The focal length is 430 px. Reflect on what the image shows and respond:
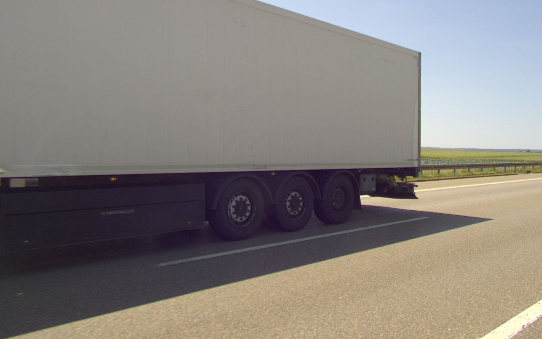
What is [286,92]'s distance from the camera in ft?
25.7

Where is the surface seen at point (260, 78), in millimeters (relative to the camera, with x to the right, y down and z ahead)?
(-172, -1541, 7438)

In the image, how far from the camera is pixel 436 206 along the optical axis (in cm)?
1177

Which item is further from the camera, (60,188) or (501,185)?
(501,185)

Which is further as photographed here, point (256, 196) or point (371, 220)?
point (371, 220)

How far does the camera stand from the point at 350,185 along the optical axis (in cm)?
938

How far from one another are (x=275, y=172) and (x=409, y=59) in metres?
4.86

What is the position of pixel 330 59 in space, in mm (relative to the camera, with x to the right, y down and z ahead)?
(1202, -2131, 8582)

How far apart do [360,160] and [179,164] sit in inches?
174

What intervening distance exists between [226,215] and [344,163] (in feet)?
9.14

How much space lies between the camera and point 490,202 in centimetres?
1288

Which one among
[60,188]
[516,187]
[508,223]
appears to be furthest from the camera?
[516,187]

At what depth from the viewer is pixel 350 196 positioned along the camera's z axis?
935 cm

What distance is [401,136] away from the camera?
1043 cm

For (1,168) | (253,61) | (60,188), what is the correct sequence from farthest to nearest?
(253,61), (60,188), (1,168)

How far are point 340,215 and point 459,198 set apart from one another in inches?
265

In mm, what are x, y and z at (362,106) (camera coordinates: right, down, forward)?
(2012, -1328, 9360)

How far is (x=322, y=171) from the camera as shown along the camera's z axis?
9398 mm

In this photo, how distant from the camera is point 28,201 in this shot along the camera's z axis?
5.49 m

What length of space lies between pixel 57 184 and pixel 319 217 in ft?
18.1

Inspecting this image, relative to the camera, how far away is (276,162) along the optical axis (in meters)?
7.67

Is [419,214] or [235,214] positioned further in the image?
[419,214]

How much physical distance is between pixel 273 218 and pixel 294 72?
3193 millimetres
